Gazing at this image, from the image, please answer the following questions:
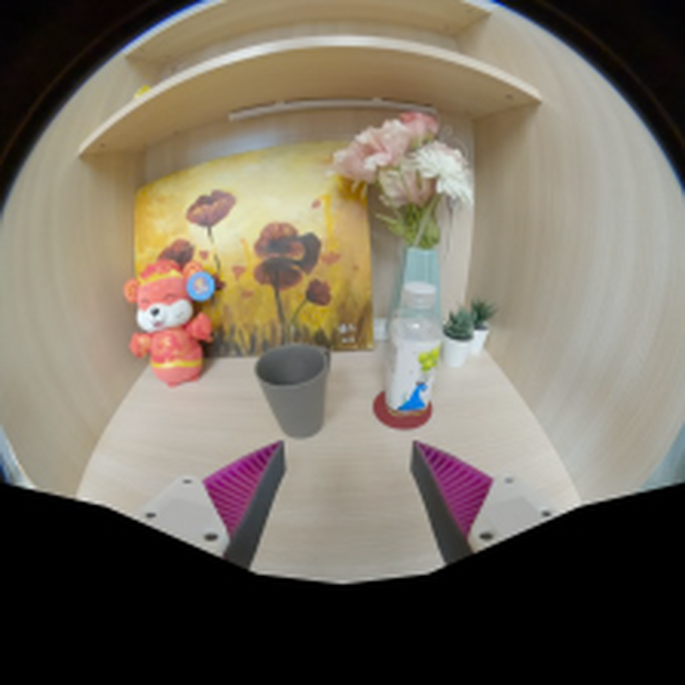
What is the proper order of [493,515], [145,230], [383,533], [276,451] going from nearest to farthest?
[493,515]
[276,451]
[383,533]
[145,230]

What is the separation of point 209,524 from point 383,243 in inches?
20.70

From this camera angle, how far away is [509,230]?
1.221 ft

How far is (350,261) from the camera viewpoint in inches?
17.79

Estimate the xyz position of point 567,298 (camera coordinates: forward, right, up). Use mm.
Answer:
(258, 301, 58)

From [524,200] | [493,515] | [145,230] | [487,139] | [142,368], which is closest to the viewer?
[493,515]

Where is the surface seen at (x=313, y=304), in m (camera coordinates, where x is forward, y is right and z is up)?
(0.473, -0.053, 0.067)

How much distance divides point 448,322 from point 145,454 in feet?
1.80

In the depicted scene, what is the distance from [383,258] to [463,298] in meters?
0.22

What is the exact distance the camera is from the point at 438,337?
0.975 ft

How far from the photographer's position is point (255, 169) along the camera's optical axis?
39.3 cm

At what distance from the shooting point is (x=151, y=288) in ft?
1.19

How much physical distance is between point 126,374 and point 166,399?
134 mm

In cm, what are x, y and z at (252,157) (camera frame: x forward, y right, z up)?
(38.4, -16.8, 33.9)

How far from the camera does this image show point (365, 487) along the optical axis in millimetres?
273

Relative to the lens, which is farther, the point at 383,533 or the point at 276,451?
the point at 383,533

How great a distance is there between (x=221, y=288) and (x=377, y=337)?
0.32m

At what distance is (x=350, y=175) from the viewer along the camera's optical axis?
0.34 m

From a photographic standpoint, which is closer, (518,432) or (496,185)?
(518,432)

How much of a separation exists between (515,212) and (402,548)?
50.5cm

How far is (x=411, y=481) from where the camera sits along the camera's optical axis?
0.28 meters

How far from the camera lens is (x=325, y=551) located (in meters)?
0.20

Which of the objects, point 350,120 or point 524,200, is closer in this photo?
point 524,200
